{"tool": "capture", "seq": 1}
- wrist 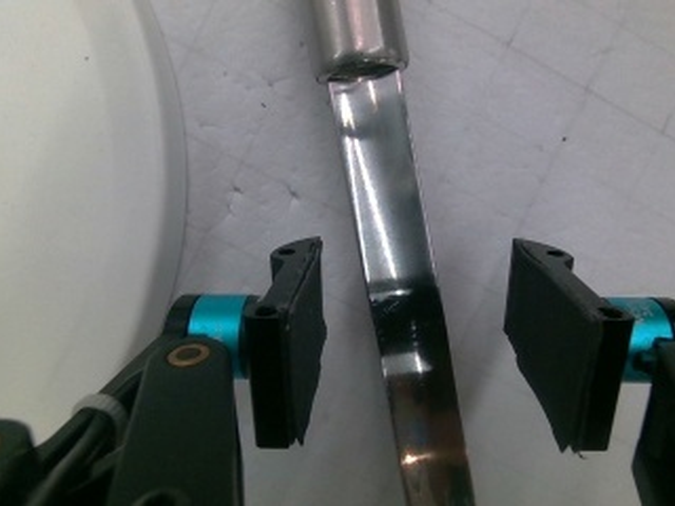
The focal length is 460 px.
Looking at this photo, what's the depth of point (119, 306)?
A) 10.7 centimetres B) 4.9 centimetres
A) 10.7 centimetres

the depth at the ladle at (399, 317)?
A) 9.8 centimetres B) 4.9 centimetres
A) 9.8 centimetres

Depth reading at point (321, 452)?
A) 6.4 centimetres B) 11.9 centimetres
B) 11.9 centimetres

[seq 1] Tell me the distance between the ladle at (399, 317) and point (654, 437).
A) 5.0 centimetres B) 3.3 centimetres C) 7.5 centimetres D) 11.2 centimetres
A) 5.0 centimetres

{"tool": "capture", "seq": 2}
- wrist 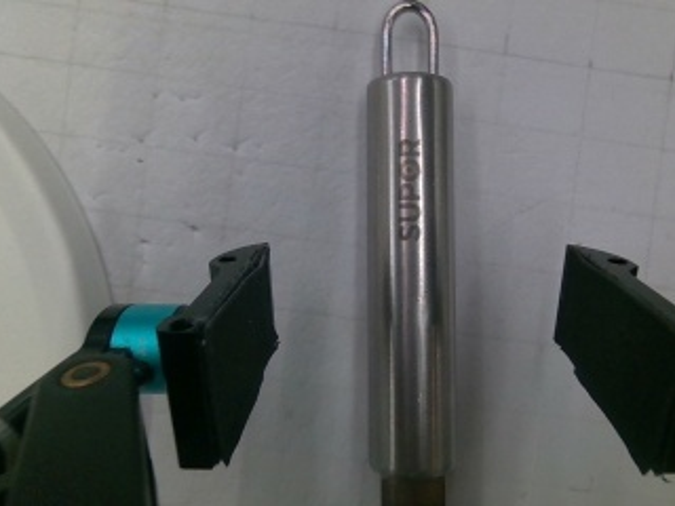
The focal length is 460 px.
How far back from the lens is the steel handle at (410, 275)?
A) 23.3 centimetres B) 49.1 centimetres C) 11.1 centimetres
C) 11.1 centimetres

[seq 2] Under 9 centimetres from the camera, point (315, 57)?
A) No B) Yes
A) No

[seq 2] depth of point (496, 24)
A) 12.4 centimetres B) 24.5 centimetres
A) 12.4 centimetres

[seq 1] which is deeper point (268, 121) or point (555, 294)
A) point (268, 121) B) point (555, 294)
A) point (268, 121)

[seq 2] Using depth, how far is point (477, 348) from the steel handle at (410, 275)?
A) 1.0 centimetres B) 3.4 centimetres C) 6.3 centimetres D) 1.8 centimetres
B) 3.4 centimetres

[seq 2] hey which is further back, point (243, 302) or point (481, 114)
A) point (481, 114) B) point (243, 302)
A) point (481, 114)

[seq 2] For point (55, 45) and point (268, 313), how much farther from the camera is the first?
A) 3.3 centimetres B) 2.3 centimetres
A) 3.3 centimetres

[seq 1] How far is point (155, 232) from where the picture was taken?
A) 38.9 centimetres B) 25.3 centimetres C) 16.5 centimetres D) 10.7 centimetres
D) 10.7 centimetres

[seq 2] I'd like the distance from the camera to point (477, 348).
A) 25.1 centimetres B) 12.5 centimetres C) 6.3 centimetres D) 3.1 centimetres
B) 12.5 centimetres

